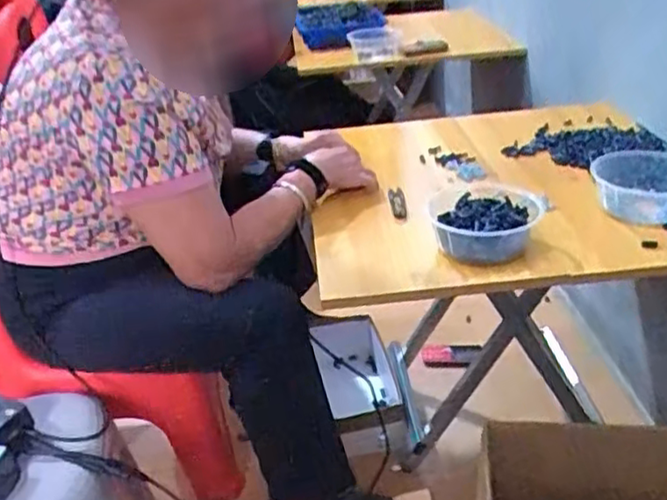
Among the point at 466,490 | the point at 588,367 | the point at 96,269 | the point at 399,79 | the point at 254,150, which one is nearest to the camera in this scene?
the point at 96,269

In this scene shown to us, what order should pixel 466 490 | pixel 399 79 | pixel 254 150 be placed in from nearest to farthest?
pixel 466 490 < pixel 254 150 < pixel 399 79

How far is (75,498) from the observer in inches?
33.79

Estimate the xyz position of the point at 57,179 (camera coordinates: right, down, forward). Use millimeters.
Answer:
(-392, -100, 956)

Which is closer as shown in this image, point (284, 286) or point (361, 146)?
point (284, 286)

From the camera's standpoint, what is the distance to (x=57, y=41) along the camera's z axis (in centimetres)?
99.3

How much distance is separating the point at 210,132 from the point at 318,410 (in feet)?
1.733

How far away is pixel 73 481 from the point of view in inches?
34.38

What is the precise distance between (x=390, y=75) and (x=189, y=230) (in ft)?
5.185

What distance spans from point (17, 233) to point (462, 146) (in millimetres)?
729

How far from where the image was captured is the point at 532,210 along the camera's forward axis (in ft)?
2.898

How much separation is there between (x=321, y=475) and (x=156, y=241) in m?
0.553

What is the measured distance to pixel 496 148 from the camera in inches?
45.33

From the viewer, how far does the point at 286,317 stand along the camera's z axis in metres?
1.085

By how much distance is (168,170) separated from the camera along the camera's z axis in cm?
89.9

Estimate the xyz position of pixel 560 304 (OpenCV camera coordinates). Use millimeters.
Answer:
(537, 130, 1590)

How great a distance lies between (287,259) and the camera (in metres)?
1.040

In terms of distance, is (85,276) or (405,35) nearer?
(85,276)

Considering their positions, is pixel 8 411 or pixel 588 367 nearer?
pixel 8 411

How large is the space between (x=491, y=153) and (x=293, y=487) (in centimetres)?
68.7

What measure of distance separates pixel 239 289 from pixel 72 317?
27.1 centimetres

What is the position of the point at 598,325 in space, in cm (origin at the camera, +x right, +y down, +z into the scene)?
(59.3, 16.8, 150.1)

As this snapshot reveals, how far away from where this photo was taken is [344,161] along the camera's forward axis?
107.5 cm
